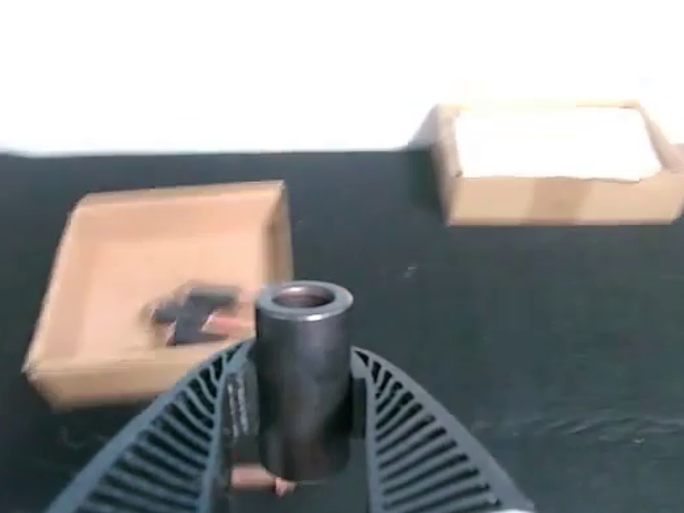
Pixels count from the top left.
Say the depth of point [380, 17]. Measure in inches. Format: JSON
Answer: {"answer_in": 19.0}
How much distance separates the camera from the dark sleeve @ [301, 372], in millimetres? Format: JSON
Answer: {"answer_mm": 117}
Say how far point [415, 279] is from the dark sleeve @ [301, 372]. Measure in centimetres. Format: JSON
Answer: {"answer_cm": 34.7}
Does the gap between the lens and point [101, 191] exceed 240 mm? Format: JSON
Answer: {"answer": true}
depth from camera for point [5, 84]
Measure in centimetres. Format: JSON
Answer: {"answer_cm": 50.8}
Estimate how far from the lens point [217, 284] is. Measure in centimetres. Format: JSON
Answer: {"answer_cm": 45.2}
